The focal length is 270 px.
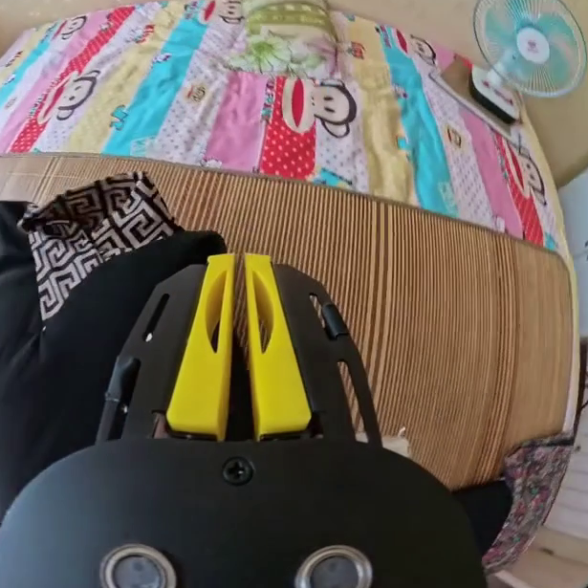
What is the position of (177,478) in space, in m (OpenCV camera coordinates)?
(-0.021, 0.038, 0.044)

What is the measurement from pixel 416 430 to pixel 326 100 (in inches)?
27.01

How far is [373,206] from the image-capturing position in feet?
1.577

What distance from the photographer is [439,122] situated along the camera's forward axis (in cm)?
55.4

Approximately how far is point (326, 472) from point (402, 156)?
1.998ft

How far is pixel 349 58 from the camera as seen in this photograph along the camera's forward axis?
0.543 m

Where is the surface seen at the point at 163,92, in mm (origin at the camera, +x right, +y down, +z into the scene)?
(-283, -466, 452)

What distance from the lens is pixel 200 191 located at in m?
0.429

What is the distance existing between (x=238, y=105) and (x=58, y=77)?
59.1 centimetres

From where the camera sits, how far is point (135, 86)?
439mm

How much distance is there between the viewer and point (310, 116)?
497 millimetres

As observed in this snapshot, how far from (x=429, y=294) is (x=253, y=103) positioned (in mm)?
531

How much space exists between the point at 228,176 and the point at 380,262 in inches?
12.34

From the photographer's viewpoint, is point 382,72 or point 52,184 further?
point 382,72

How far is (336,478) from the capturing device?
5.0 cm

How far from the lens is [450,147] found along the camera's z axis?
0.545 meters

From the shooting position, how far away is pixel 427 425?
43.7 cm

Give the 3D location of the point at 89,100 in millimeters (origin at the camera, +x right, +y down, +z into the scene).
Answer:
(-482, -471, 409)

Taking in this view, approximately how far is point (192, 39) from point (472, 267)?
2.963 feet
